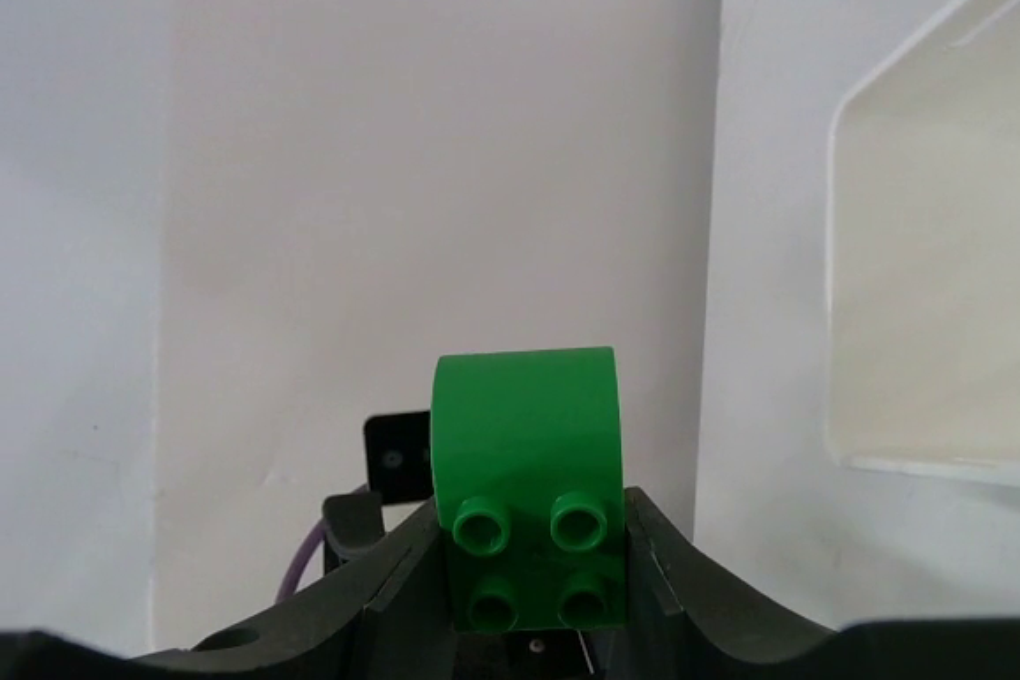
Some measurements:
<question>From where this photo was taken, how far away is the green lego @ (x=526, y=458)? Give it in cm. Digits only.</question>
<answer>11.2</answer>
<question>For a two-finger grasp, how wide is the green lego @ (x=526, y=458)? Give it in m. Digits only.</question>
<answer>0.030</answer>
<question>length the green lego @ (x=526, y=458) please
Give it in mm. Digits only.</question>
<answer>47</answer>
